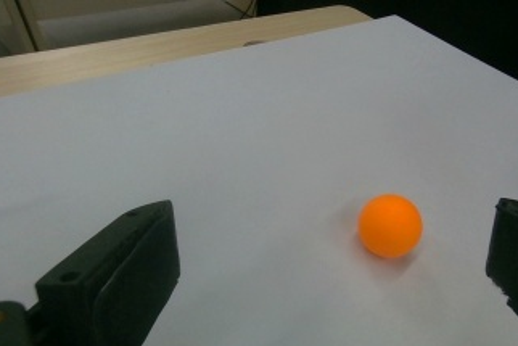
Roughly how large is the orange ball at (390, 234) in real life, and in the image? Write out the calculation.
Actual size ≈ 3.8 cm
Opposite edges: (390, 195), (390, 258)
Size in the image = 258 − 195 = 63 px
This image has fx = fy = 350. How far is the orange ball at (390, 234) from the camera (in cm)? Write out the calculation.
Distance = focal length × actual size ÷ size in the image = 350 × 3.8 ÷ 63 = 21.1 cm
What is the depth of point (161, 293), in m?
0.081
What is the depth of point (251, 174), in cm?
26.2
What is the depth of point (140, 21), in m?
1.750
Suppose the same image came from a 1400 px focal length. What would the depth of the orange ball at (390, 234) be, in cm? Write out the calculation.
Distance = focal length × actual size ÷ size in the image = 1400 × 3.8 ÷ 63 = 84.4 cm
